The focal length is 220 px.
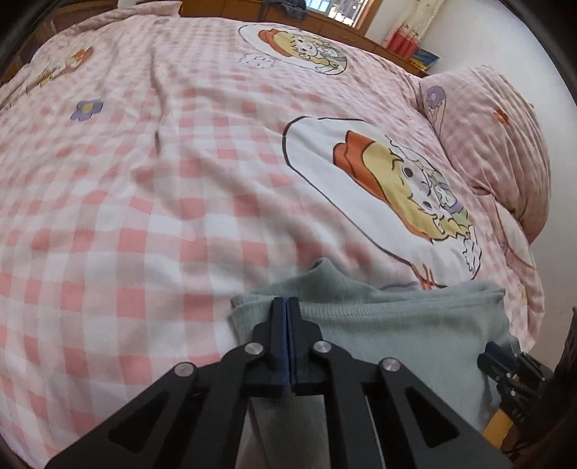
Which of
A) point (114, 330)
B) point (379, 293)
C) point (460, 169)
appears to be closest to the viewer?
point (114, 330)

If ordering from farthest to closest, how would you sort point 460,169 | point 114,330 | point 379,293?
point 460,169 → point 379,293 → point 114,330

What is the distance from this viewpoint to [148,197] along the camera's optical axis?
127 millimetres

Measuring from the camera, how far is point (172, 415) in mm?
43

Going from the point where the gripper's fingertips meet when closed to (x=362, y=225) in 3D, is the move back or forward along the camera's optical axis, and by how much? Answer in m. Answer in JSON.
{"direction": "forward", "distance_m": 0.035}

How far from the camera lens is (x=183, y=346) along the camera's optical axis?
0.088 metres

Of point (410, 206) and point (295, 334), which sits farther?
point (410, 206)

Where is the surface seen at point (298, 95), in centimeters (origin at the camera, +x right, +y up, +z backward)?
(2.8, 22.8, -27.7)

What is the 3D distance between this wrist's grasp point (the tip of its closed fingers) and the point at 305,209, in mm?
69

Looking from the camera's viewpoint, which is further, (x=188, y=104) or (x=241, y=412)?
(x=188, y=104)

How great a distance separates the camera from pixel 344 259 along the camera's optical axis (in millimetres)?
143

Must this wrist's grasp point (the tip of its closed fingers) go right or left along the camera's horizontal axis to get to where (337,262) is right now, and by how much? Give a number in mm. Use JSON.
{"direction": "right", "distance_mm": 38}

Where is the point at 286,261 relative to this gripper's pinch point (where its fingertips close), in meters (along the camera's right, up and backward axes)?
(0.004, 0.026, 0.000)

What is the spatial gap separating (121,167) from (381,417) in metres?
0.211

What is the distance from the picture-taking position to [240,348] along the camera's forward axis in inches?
2.93

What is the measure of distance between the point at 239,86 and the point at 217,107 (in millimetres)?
76

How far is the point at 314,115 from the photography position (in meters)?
0.258

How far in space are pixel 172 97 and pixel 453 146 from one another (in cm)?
61.2

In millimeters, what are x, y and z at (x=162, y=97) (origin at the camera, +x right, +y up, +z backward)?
(-146, 186, -201)

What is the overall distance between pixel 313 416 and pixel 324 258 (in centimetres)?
8.7

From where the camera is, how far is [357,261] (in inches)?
5.75

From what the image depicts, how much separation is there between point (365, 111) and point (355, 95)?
13.4 centimetres

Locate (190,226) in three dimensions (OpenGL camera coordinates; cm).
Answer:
(-5.3, 1.3, -12.5)

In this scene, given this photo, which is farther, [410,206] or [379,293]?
[410,206]

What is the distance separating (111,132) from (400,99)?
0.823m

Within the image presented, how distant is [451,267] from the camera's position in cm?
18.6

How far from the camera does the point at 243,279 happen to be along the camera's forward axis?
0.382 ft
